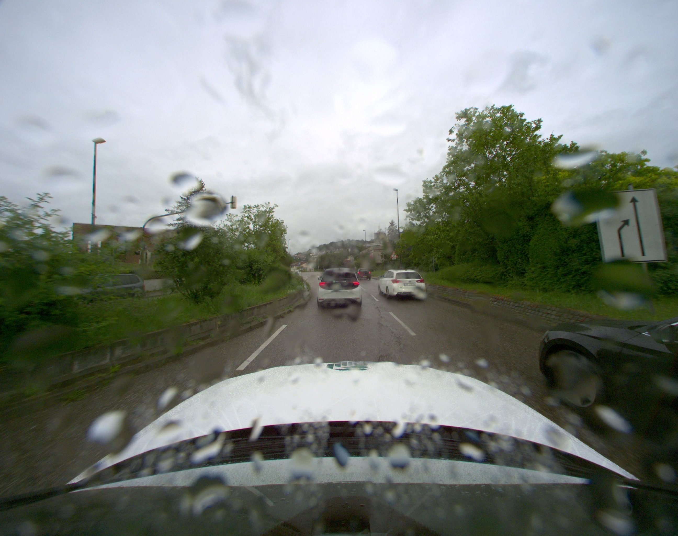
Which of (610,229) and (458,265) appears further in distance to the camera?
(458,265)

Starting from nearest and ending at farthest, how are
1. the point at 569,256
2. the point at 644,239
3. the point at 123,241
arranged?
1. the point at 123,241
2. the point at 644,239
3. the point at 569,256

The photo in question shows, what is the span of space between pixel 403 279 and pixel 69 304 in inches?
403

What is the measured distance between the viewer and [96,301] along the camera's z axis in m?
3.82

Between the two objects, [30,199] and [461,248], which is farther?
[461,248]

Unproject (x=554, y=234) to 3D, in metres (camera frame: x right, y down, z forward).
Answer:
(7.33, -1.11, 8.83)

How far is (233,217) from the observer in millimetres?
58660

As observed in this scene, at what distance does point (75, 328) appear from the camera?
323cm

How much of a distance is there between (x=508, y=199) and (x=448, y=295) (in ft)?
16.2

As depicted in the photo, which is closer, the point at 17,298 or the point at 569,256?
the point at 17,298

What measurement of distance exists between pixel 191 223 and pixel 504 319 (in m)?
52.7

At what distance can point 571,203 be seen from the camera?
8.43m

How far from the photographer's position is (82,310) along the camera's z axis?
3709mm

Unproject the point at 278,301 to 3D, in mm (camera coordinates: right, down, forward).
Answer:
(-2319, 1226, 9075)

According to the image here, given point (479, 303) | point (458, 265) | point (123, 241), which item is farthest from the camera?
point (458, 265)

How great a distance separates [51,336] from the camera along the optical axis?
3.31 metres

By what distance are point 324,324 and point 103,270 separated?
6.34 meters

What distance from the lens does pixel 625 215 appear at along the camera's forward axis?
18.4 ft

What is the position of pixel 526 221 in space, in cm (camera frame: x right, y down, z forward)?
(756, -183, 1050)

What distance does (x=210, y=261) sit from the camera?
6.94 metres

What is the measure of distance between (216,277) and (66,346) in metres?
3.38

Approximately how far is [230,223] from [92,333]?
200ft

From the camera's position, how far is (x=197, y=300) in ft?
22.6
